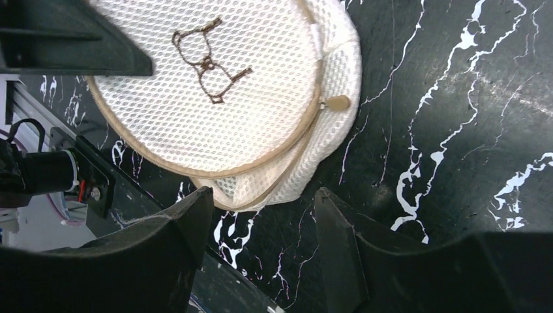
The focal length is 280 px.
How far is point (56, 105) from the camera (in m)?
0.471
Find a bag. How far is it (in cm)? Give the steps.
Pixel: (239, 115)
Edges: (98, 105), (357, 105)
Apparent size = 357 - 98 = 259 px
Real size ≈ 18.3 cm
Depth = focal length × real size / apparent size = 280 × 18.3 / 259 = 19.8 cm
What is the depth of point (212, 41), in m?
0.187
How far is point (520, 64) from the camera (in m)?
0.151
